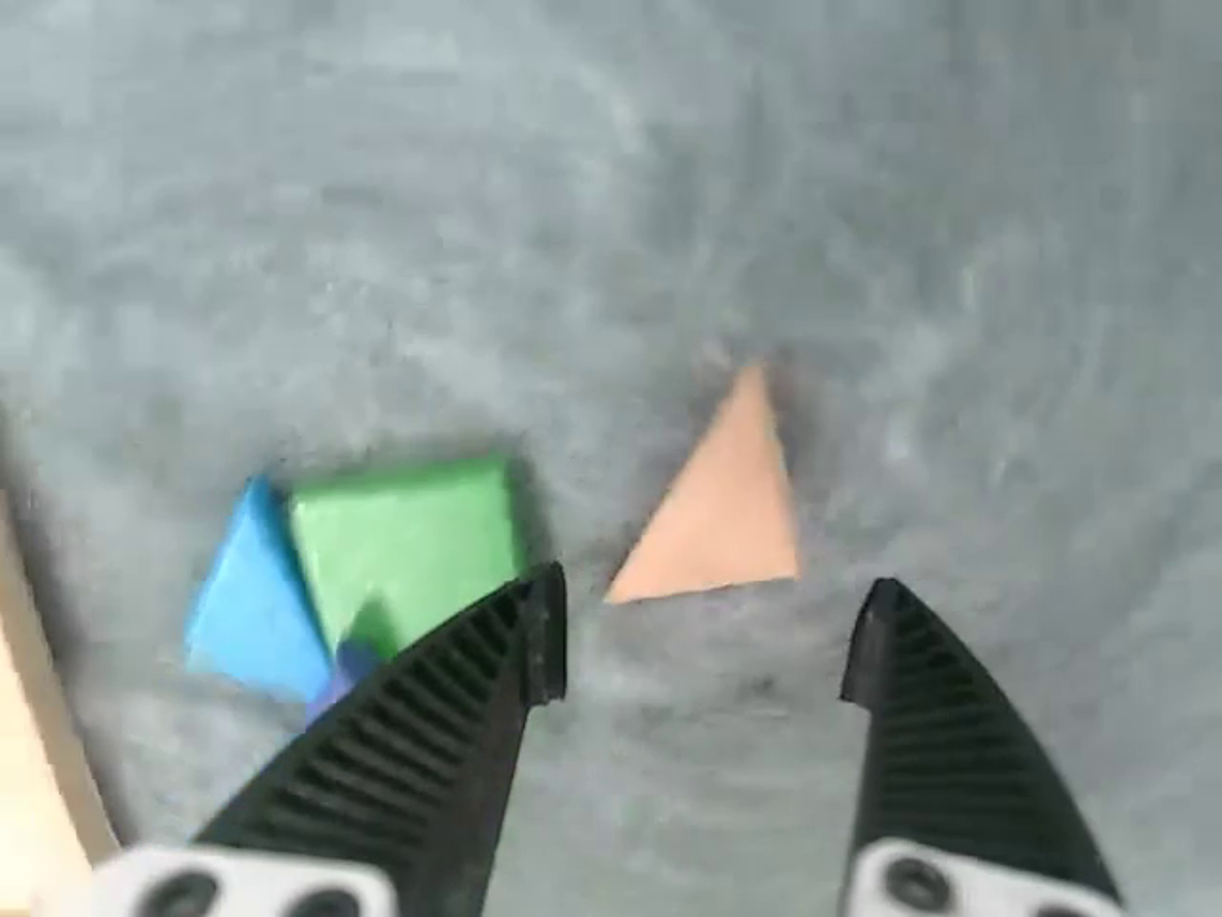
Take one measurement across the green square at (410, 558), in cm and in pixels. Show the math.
Physical size ~ 3.8 cm
Edge pixels: (306, 578), (518, 538)
Size in pixels = sqrt((518 - 306)**2 + (578 - 538)**2) = 216 px
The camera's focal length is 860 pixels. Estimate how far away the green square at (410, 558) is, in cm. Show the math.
Distance from the camera = focal length * physical size / size in pixels = 860 * 3.8 / 216 = 15.1 cm
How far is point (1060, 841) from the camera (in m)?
0.081
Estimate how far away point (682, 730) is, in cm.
16.9
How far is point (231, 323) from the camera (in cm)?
14.3
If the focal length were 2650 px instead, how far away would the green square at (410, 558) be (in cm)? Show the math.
Distance from the camera = focal length * physical size / size in pixels = 2650 * 3.8 / 216 = 46.6 cm
